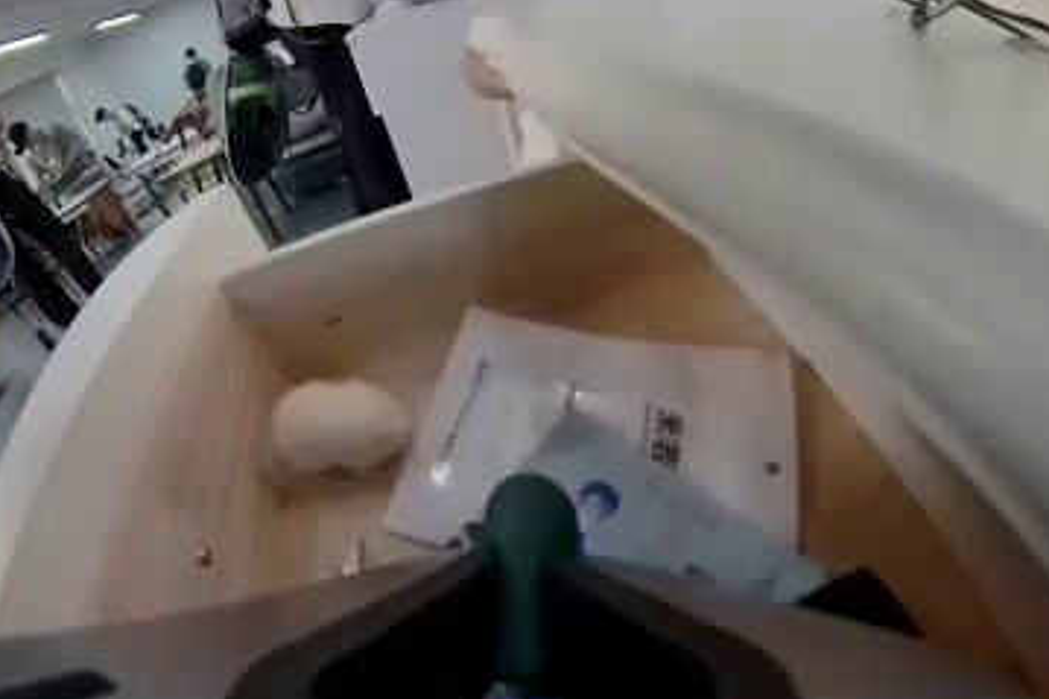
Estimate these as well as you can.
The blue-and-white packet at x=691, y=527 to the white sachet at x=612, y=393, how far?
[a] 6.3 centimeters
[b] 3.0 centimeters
[a]
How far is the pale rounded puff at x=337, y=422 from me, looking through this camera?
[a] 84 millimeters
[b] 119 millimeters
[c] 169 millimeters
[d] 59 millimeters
[c]
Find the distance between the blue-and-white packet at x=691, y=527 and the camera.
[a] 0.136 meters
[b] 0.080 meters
[a]
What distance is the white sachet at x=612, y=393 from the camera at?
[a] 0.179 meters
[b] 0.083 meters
[a]
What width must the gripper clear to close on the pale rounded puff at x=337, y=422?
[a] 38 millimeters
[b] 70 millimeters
[a]
